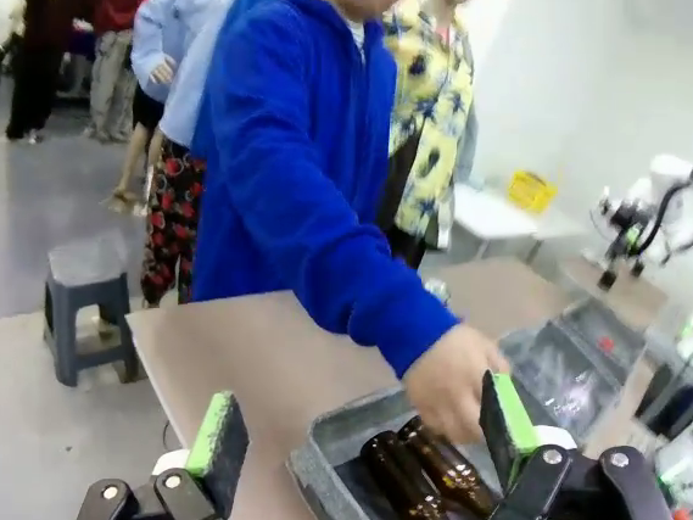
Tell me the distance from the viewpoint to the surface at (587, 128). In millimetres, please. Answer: 3034
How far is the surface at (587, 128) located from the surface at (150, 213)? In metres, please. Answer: 3.174
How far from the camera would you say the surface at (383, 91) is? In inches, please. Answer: 29.5
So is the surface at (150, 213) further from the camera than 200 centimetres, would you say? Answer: no
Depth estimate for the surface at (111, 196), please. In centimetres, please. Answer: 240.1
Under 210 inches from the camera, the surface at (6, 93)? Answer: yes
